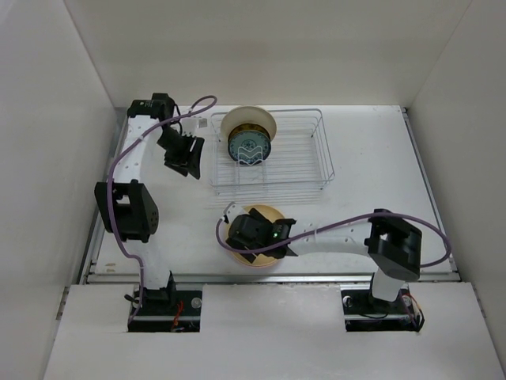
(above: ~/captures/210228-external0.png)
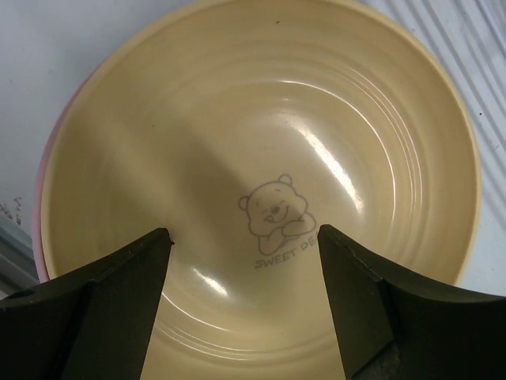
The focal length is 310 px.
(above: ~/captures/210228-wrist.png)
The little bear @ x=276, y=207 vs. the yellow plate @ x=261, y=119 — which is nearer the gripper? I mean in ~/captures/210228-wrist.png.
the little bear
